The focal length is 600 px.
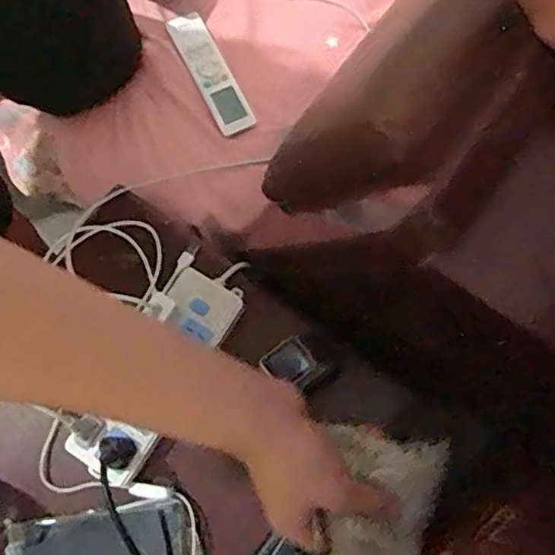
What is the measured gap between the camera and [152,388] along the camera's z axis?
355 millimetres

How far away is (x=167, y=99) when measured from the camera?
2.650 ft

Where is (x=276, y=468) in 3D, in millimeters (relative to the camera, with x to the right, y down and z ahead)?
(-1, 117, 369)

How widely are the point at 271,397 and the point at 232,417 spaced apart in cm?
3.1

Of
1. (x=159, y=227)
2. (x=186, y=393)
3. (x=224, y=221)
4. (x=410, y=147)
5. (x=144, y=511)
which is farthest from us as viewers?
(x=224, y=221)

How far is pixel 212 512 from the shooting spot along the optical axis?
1.887 ft

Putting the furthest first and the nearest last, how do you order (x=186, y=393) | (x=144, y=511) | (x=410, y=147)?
(x=144, y=511) → (x=410, y=147) → (x=186, y=393)

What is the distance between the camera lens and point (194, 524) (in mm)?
566

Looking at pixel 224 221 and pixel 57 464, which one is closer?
pixel 57 464

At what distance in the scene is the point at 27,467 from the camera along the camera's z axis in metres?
0.689

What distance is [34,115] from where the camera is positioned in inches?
31.39

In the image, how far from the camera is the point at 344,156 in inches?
21.40

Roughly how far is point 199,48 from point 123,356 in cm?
58.1

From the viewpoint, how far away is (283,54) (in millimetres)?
835

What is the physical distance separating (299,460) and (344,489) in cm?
3.8

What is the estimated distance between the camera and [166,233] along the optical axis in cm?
65.2

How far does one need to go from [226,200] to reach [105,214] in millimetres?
160

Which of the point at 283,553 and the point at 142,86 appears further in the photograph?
the point at 142,86

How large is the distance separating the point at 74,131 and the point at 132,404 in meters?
0.556

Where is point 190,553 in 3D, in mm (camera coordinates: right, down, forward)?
(-79, 252, 553)

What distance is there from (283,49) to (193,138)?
18.9cm

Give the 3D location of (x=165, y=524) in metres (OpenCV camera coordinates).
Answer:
(-0.106, 0.233, 0.572)

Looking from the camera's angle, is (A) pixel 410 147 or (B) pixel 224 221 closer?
(A) pixel 410 147
